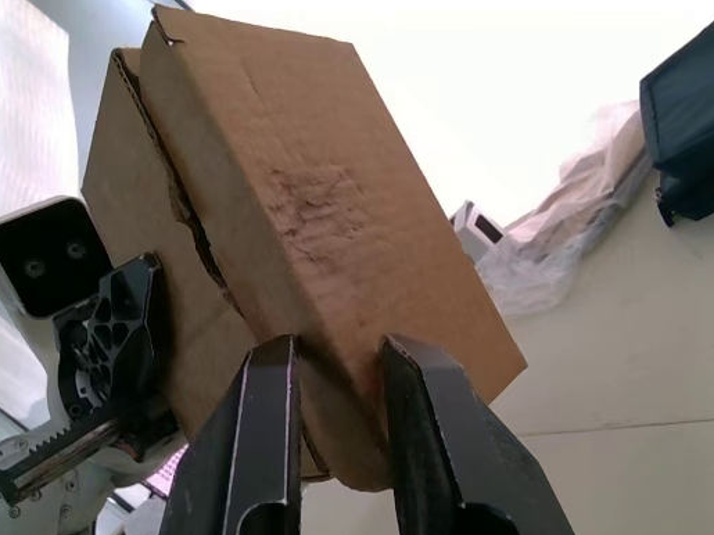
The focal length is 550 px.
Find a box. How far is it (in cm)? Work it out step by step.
Location: (253, 161)
Edge pixels: (152, 25), (386, 454)
Size in pixels = √((386 − 152)² + (454 − 25)²) = 489 px
Real size ≈ 9.2 cm
Depth = focal length × real size / size in pixels = 550 × 9.2 / 489 = 10.3 cm
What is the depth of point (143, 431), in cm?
18.9
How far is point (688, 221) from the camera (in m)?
0.393
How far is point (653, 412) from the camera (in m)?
0.295
